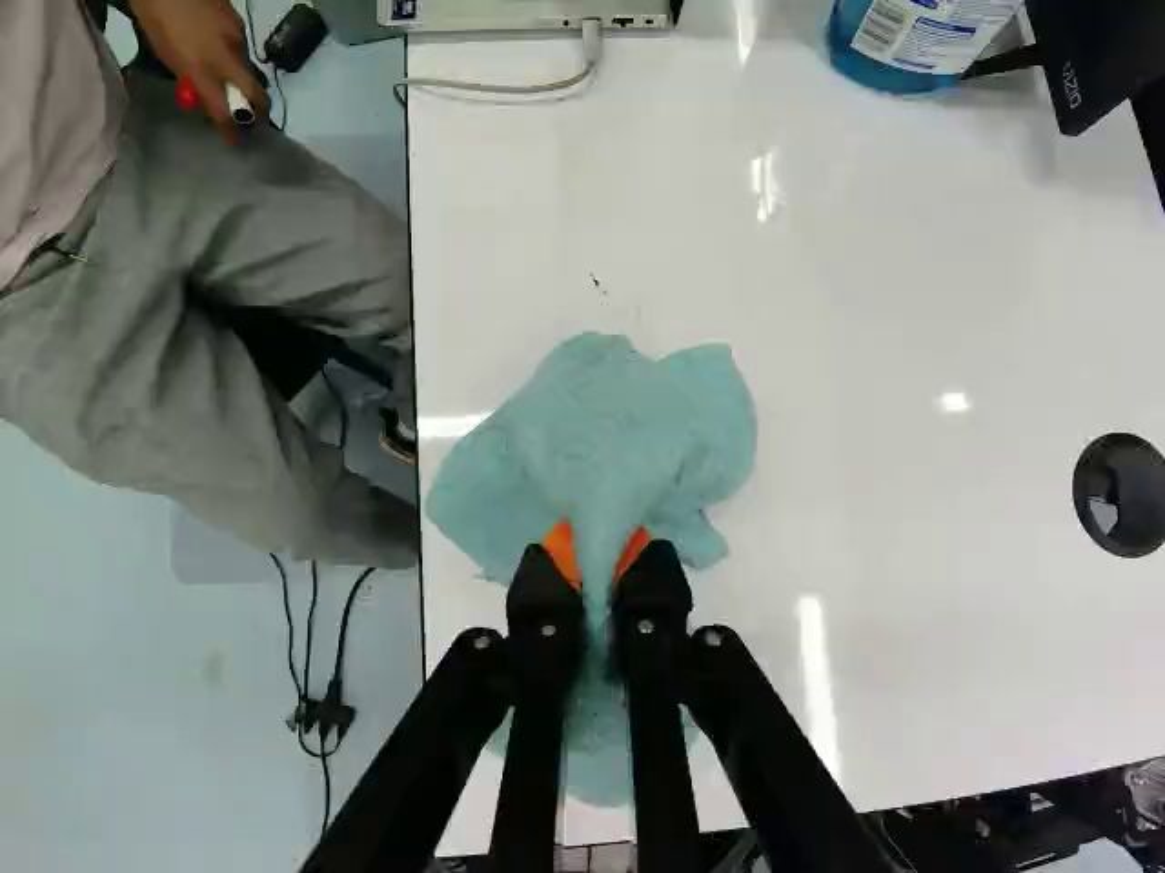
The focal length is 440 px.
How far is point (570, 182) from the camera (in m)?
0.313
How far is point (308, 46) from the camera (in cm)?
114.9
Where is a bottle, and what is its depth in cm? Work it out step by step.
Location: (903, 46)
Edges: (829, 46), (985, 46)
Apparent span = 985 − 829 = 156 px
Real span ≈ 10.4 cm
Depth = focal length × real span / apparent span = 440 × 10.4 / 156 = 29.3 cm
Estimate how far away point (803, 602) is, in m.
0.282
